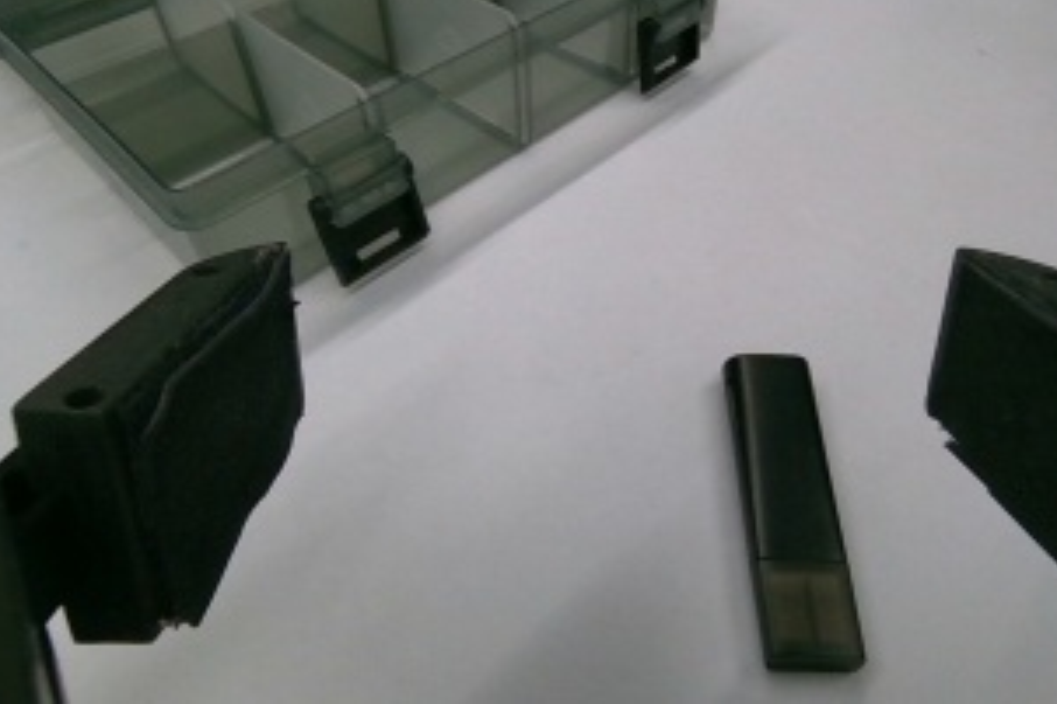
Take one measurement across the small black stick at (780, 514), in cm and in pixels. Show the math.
Real size ≈ 1.6 cm
Edge pixels: (747, 519), (833, 507)
Size in pixels = √((833 − 747)² + (519 − 507)²) = 87 px
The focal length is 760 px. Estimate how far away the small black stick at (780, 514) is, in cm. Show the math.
Distance from the camera = focal length × real size ÷ size in pixels = 760 × 1.6 ÷ 87 = 14.0 cm
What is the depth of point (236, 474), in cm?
8.0
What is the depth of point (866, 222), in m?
0.205
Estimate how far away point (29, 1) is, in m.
0.225
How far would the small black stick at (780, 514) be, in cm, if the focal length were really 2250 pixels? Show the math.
Distance from the camera = focal length × real size ÷ size in pixels = 2250 × 1.6 ÷ 87 = 41.4 cm
